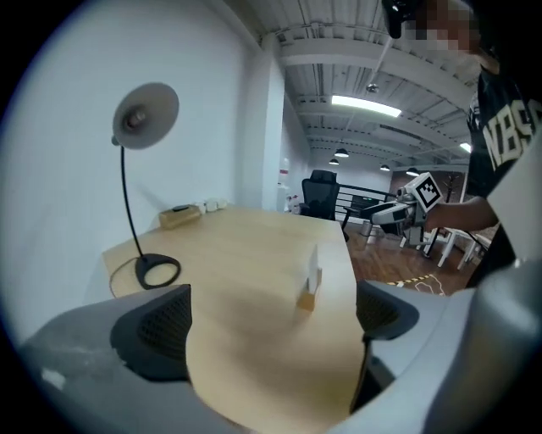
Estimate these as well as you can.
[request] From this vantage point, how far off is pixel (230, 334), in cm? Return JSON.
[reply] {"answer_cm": 19.8}
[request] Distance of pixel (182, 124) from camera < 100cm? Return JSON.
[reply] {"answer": true}
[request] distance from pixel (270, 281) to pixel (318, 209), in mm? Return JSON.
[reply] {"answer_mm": 1454}
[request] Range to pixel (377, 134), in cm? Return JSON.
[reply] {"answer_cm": 290.9}
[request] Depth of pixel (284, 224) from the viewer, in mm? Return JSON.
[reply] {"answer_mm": 767}
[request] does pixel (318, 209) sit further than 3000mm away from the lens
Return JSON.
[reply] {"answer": false}
